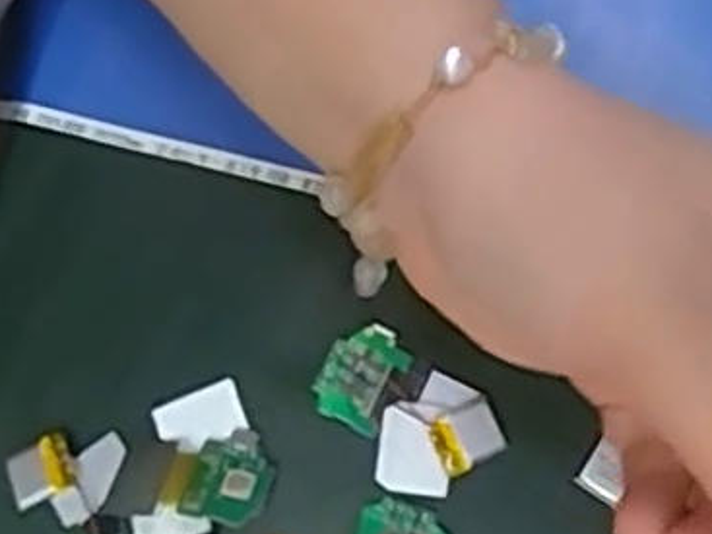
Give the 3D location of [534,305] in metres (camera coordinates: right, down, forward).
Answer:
(0.036, 0.008, 0.246)

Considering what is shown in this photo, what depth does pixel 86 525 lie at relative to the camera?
1.042 feet

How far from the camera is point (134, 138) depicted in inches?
13.31

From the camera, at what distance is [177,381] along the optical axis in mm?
327

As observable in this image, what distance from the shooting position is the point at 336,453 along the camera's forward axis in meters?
0.32

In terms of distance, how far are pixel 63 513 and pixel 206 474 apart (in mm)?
40

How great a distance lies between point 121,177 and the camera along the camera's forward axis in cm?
34.0

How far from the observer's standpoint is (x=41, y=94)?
0.34 metres

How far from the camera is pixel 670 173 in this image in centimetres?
24.0

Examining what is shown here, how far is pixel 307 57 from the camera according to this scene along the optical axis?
0.881ft

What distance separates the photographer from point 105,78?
1.108 feet

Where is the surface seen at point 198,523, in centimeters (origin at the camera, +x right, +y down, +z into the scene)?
(-3.7, 6.1, 31.1)

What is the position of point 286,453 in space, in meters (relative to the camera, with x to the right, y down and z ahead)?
(-0.017, 0.046, 0.318)

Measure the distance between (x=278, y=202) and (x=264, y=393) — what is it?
50 mm
